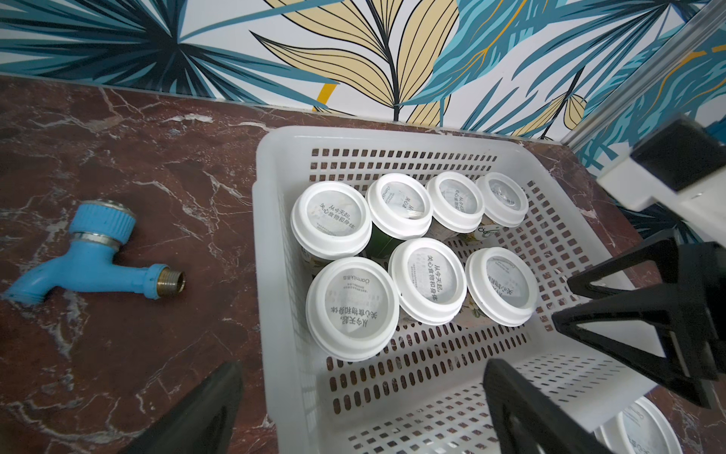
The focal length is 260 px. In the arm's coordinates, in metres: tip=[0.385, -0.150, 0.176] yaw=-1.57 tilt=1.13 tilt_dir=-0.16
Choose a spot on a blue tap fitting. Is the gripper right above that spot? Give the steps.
Blue tap fitting: pixel (90, 259)
Spot straight below the gripper: (303, 400)
Error right in the image ≈ -0.184 m
Error up in the image ≈ 0.084 m
Image right, in the arm's axes = (cos(yaw), sin(yaw)) = (cos(-1.57), sin(-1.57)) = (0.001, -1.000)
Image up, in the arm's axes = (-sin(yaw), cos(yaw)) = (1.000, 0.001)
Move = error right * image right + error up * image up = -0.184 * (0.001, -1.000) + 0.084 * (1.000, 0.001) = (0.084, 0.184) m
Target = tip + move = (0.385, -0.150) + (0.084, 0.184) = (0.469, 0.034) m
Distance to move = sqrt(0.084^2 + 0.184^2) = 0.202 m
Lined up (within 0.02 m)? 0.202 >= 0.02, so no
